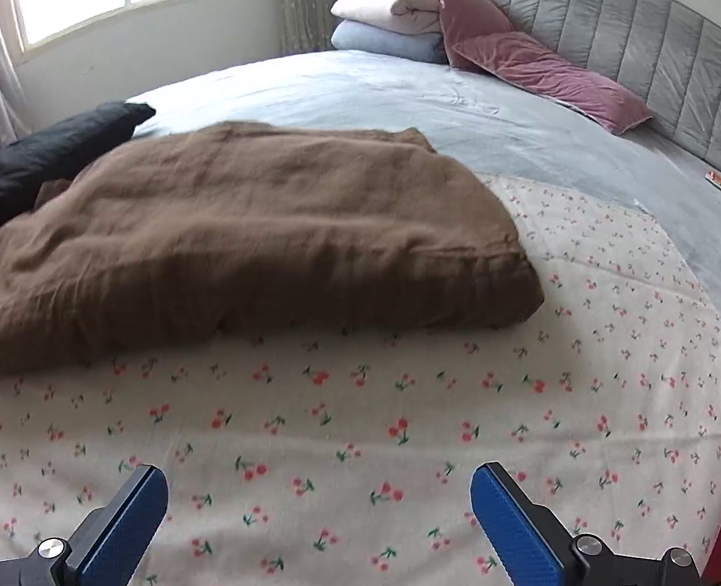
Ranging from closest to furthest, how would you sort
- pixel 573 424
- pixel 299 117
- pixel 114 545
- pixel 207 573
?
pixel 114 545 → pixel 207 573 → pixel 573 424 → pixel 299 117

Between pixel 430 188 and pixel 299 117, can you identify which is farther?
pixel 299 117

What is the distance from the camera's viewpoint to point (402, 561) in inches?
6.32

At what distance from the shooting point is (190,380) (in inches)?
9.21

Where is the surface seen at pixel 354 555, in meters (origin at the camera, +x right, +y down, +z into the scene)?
(0.000, 0.135, 0.162)

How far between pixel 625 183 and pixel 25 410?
2.899 feet

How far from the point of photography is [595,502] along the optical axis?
0.595 ft

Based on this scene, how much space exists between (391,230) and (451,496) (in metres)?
0.179

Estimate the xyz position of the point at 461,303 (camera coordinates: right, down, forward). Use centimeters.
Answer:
(6.9, 0.5, 25.1)

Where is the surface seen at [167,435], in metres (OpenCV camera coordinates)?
(-0.121, 0.087, 0.203)

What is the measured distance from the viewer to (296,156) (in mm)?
357

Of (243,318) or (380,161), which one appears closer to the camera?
(243,318)

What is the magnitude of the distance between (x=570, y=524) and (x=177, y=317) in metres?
0.293

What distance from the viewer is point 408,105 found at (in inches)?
27.77

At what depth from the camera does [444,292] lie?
0.814 ft

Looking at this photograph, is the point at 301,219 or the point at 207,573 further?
the point at 301,219

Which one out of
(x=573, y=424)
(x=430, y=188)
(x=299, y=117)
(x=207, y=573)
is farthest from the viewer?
(x=299, y=117)

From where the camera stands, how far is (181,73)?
1725 mm

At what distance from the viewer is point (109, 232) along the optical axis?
271 millimetres

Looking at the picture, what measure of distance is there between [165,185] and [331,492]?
0.314 m

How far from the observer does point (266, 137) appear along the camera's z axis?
15.70 inches

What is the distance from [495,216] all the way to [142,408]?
0.302 m

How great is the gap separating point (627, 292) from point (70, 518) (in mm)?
514
